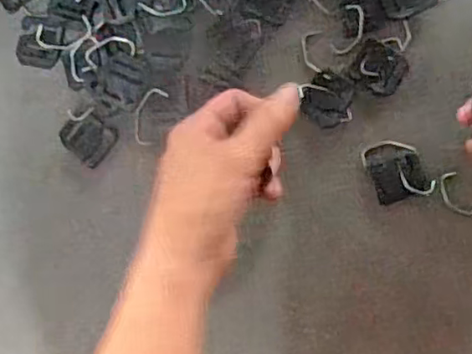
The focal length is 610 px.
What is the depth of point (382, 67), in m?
0.40
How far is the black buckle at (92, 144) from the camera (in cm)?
42.5
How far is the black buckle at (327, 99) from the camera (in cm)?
40.7
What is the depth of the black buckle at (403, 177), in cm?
40.5
